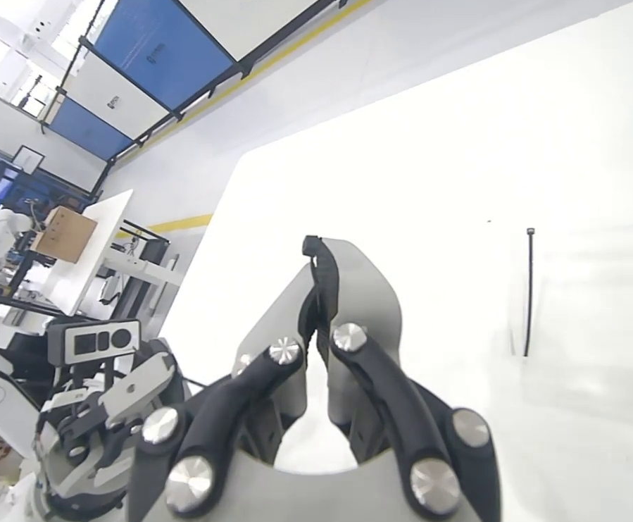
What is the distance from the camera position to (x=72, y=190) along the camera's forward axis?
4657 millimetres

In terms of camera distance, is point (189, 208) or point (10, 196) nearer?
point (189, 208)

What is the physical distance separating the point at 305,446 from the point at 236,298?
255 mm

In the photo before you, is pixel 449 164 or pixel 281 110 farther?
pixel 281 110

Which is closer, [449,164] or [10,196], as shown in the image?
[449,164]

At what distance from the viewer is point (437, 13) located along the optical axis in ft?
5.038

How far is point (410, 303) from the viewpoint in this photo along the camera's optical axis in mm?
312

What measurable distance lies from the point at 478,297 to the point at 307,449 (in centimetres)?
22.3

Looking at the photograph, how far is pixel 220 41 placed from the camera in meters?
2.728

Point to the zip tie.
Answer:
(530,294)

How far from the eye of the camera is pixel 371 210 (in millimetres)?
397

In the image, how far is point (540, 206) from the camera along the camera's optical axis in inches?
10.61

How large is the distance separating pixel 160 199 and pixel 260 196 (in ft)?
9.278

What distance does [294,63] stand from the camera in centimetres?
230.4

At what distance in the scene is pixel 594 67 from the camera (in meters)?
0.286

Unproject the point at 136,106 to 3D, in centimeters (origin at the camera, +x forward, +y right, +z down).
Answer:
(375.6, -208.2, -181.1)

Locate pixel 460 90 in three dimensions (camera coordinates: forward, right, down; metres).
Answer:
(0.381, 0.175, -0.204)

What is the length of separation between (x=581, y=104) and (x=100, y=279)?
341.7cm
